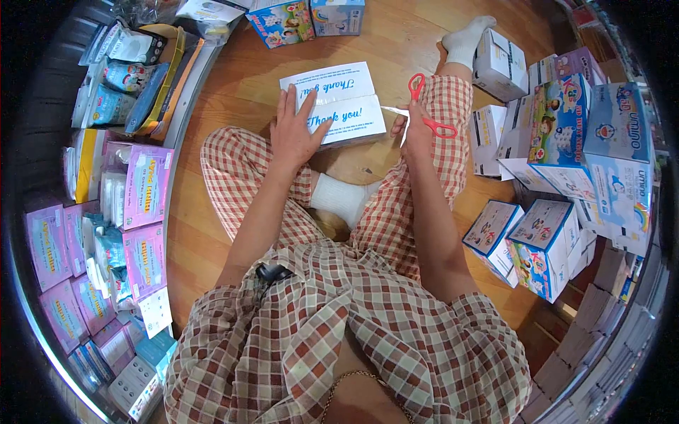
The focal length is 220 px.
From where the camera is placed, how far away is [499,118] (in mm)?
396

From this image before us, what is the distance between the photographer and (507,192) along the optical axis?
55.1 centimetres

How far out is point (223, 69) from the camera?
0.476 metres

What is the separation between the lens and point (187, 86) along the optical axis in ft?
1.200

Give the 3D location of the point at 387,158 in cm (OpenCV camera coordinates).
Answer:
(11.5, -14.6, 54.3)

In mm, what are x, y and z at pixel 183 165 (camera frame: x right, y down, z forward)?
(-501, -156, 537)

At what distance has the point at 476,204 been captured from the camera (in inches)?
21.82

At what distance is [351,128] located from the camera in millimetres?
394

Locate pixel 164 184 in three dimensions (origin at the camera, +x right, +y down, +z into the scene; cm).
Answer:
(-43.5, -7.5, 39.2)

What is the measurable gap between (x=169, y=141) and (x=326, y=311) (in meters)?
0.545

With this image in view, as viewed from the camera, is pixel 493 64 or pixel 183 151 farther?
pixel 183 151

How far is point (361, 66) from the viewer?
366 millimetres

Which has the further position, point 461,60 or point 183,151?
point 183,151

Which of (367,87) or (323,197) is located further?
(323,197)

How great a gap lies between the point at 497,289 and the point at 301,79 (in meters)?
0.896

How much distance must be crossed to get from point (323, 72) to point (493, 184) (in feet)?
1.853

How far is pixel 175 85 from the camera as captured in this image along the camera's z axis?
0.311 metres

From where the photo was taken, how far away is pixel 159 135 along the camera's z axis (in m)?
0.352

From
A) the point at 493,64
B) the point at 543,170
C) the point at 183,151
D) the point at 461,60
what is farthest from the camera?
the point at 183,151

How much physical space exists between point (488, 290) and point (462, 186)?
48.0 cm

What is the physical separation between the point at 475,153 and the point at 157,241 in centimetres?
89.3

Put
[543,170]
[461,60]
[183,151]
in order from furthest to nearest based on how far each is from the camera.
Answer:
[183,151] → [461,60] → [543,170]

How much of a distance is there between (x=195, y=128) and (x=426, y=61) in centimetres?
72.5
